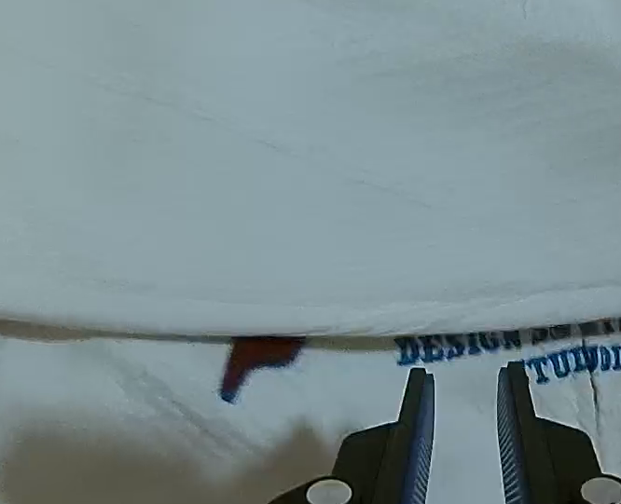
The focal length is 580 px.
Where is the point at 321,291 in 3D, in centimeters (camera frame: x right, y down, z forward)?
(0.4, 1.5, 21.9)

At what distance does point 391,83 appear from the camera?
0.25 m

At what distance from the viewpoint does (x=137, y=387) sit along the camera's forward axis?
0.690 feet

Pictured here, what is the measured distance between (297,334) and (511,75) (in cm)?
15.6

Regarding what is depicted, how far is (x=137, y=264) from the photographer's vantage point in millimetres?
217

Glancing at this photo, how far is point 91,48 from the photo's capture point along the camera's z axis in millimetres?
238

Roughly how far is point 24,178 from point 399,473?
0.20 meters

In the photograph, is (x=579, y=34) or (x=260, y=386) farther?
(x=579, y=34)

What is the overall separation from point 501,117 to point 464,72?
0.092 ft

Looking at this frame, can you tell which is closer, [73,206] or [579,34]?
[73,206]

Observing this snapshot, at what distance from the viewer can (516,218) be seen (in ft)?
0.76

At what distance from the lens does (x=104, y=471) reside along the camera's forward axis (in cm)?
20.1

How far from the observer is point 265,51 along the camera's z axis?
0.25 meters

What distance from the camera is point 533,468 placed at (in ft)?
0.27

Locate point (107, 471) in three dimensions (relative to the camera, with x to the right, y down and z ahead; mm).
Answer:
(-83, 83, 202)

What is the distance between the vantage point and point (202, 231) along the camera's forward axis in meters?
0.22

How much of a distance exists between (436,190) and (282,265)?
72mm

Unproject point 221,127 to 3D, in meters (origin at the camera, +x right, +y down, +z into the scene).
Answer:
(-0.038, -0.051, 0.234)

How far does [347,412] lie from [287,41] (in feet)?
0.53

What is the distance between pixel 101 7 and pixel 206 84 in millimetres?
70
